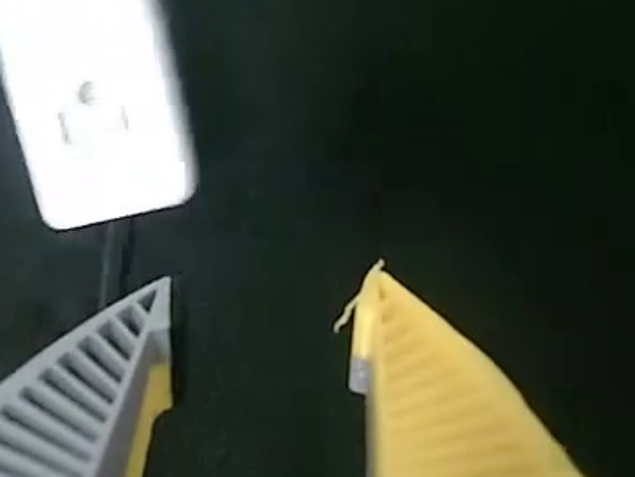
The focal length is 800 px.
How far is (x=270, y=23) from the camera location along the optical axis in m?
0.17

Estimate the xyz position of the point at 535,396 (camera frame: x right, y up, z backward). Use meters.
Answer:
(0.052, -0.038, -0.204)

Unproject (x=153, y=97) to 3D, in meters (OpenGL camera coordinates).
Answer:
(-0.032, 0.028, -0.155)

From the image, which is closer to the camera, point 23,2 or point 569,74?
point 23,2

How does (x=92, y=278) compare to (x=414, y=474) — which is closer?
(x=414, y=474)

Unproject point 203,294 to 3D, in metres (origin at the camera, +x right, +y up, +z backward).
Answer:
(-0.026, -0.013, -0.184)

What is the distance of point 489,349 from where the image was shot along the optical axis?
199mm

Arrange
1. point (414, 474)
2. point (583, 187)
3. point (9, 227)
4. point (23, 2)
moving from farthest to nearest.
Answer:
point (583, 187)
point (9, 227)
point (23, 2)
point (414, 474)

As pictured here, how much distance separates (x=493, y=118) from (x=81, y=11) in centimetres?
9.4

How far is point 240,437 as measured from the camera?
194 millimetres

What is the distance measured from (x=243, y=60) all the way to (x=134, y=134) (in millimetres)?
34

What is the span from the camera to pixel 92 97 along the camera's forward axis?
15.3cm

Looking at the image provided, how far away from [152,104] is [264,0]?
0.04 meters

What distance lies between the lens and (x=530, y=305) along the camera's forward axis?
198 millimetres

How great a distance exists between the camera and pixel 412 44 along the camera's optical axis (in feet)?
0.59

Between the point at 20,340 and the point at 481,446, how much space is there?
0.395 feet

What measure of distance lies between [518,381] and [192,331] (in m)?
0.08

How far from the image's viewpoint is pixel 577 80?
188mm

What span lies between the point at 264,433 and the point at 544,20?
0.376 ft

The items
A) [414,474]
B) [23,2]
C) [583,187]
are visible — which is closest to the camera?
[414,474]

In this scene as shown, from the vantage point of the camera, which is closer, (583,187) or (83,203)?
(83,203)

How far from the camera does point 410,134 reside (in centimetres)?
18.4

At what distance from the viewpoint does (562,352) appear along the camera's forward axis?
202mm
